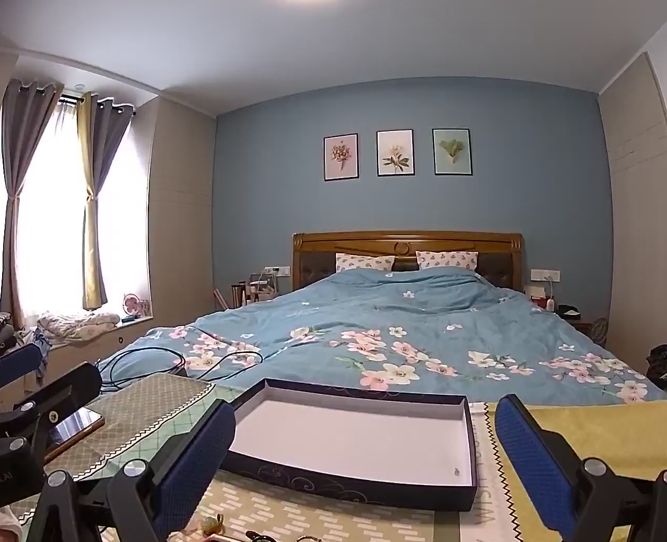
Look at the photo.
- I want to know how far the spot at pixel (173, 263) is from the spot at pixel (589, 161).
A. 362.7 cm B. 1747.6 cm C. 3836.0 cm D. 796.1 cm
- A
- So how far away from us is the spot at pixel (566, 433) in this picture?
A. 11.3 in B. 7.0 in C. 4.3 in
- A
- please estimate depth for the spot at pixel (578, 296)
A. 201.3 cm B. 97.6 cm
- A
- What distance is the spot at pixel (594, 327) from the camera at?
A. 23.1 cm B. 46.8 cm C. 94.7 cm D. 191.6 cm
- D
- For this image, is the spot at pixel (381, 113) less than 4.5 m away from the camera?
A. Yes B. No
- A
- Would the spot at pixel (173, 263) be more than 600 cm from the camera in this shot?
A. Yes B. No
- B
